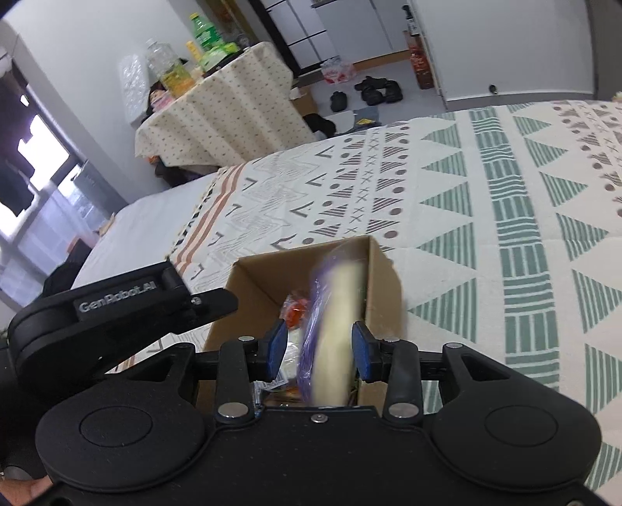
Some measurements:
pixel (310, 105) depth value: 184.4 cm.
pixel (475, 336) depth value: 23.2 cm.
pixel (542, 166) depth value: 30.6 cm.
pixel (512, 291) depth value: 24.0 cm.
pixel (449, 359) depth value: 7.9 cm.
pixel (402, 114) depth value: 143.2 cm.
